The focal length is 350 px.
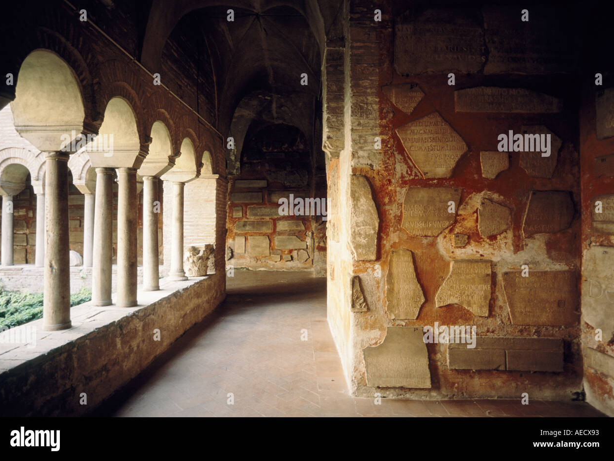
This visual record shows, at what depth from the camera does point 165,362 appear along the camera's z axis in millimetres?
4453

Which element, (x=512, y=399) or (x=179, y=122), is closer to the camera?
(x=512, y=399)

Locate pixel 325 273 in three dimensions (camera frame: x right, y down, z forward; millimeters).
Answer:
(654, 1511, 12325)

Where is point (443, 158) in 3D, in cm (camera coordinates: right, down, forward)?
(141, -74, 362)

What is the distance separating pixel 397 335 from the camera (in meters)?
3.62

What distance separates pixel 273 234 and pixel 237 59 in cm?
724

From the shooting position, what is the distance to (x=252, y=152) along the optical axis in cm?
1368

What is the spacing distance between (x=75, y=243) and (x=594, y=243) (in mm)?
15747

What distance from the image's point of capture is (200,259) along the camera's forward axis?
7.03 m

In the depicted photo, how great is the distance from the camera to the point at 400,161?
366 cm

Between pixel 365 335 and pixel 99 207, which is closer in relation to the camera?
pixel 365 335

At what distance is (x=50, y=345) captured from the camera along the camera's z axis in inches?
115

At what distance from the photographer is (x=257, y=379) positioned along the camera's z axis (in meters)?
3.92

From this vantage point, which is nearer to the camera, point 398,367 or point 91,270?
point 398,367

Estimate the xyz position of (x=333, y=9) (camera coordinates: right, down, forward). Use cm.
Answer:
(32, -268, 425)

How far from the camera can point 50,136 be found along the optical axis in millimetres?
3404

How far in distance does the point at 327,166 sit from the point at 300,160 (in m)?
7.63

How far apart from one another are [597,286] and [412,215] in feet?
6.12

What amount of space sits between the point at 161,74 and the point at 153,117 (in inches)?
29.4

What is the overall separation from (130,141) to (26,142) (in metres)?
6.83

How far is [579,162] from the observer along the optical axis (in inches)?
142
